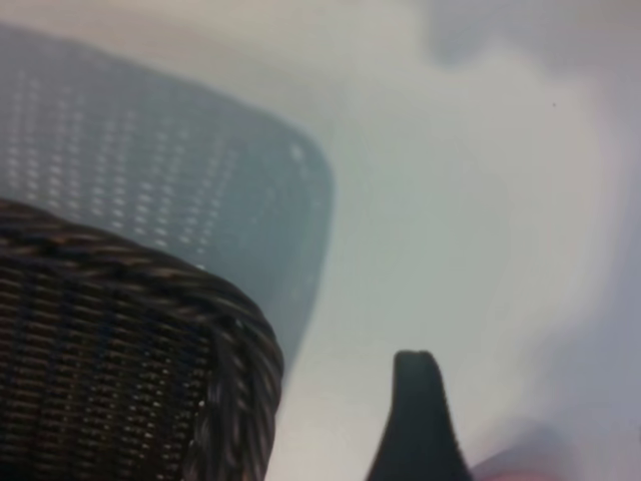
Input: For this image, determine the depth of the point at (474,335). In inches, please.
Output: I'd say 9.9 in.
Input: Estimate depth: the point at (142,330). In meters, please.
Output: Somewhere near 0.249 m.
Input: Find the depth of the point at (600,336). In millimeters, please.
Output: Close to 248 mm.
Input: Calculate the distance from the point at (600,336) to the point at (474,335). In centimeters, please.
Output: The distance is about 5.9 cm.
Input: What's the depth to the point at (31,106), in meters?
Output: It's roughly 0.248 m from the lens.
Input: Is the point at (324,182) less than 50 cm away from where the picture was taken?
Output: yep
